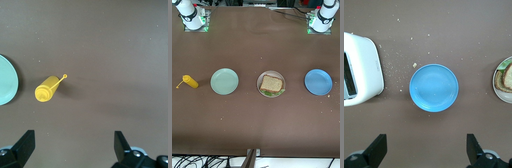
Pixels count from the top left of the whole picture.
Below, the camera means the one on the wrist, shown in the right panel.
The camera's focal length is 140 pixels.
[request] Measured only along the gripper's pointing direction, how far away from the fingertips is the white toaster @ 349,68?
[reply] approx. 0.261 m
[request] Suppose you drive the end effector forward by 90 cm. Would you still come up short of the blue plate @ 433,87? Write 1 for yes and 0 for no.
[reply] 0
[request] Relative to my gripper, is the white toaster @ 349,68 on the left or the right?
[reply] left
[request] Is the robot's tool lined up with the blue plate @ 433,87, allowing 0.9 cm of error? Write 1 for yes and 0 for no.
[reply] 0
